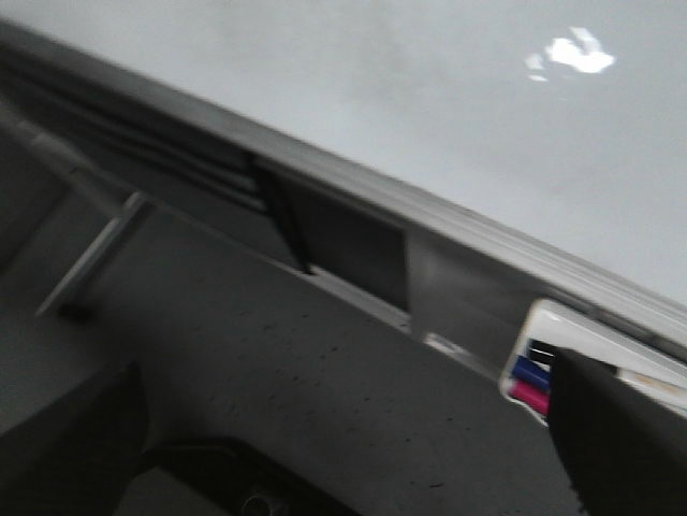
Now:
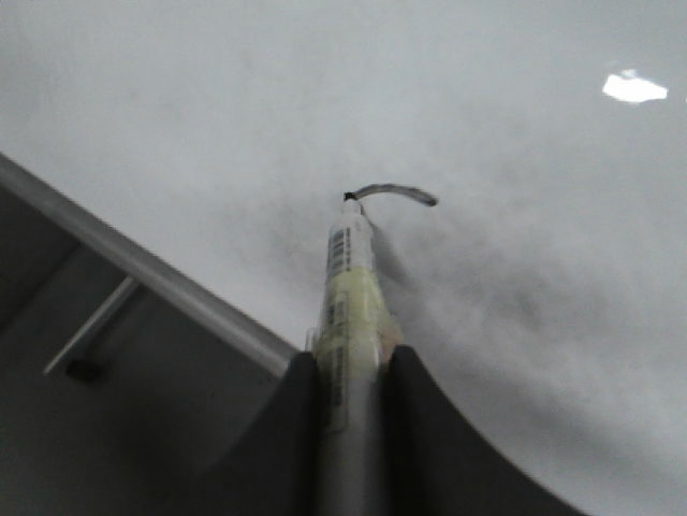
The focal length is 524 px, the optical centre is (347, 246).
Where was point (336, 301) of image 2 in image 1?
out of view
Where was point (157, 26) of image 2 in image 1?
out of view
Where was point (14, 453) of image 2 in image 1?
[12, 390]
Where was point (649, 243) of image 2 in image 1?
out of view
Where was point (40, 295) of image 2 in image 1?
[27, 247]
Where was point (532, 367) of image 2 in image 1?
[403, 72]
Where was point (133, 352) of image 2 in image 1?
[121, 293]
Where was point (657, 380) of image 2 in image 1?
[471, 54]
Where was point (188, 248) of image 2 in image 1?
[169, 53]
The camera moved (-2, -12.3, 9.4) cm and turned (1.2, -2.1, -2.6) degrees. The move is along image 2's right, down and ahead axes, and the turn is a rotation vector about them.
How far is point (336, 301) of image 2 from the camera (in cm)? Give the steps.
Match in image 1: out of view, so can't triangulate
Estimated depth ≈ 13.8 cm
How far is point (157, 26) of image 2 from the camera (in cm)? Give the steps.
Match in image 1: out of view, so can't triangulate
Estimated depth ≈ 21.8 cm
